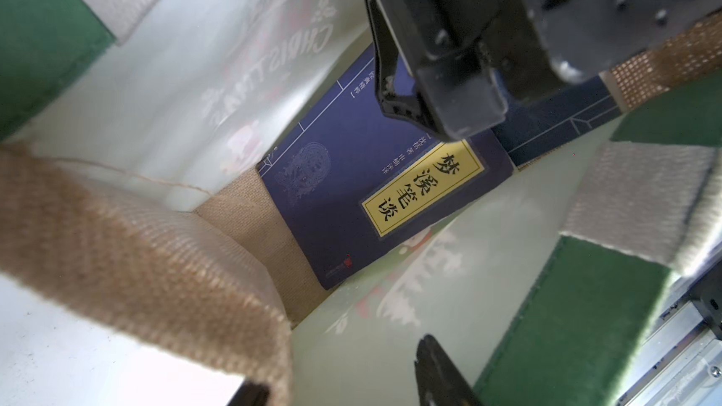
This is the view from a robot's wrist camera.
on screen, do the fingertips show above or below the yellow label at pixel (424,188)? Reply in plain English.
The fingertips appear below the yellow label at pixel (424,188) in the photo.
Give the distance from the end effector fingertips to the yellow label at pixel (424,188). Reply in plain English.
The Euclidean distance from the gripper fingertips to the yellow label at pixel (424,188) is 15.9 centimetres.
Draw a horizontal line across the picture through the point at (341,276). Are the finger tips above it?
No.
